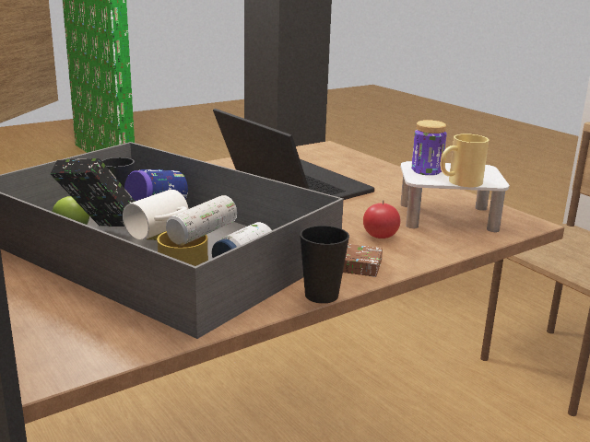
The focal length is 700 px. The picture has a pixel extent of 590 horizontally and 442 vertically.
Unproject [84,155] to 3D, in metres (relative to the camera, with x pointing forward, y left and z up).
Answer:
(1.550, 0.467, 0.146)

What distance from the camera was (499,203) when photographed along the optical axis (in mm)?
1485

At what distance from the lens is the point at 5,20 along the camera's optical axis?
218.64 inches

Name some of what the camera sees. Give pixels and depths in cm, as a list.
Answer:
- jar (155, 183): 143.8 cm
- can (201, 220): 120.4 cm

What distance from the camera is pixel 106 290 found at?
1.180m

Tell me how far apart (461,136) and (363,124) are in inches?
176.83

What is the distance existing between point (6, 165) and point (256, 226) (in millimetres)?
3782

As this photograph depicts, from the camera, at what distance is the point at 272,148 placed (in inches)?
62.82

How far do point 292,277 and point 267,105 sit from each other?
66.16 inches

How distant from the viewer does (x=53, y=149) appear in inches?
195.84

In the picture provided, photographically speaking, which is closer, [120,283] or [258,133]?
[120,283]

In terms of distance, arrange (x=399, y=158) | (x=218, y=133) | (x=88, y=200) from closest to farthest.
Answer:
(x=88, y=200)
(x=399, y=158)
(x=218, y=133)

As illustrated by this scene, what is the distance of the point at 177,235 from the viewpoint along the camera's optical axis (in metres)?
1.192

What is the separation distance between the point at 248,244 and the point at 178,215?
0.150m

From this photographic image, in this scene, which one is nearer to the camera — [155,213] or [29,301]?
[29,301]

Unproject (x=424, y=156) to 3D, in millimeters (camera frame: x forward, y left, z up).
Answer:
(1515, -281, 141)

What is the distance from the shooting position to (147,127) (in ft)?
18.488

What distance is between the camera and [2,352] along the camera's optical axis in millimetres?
855
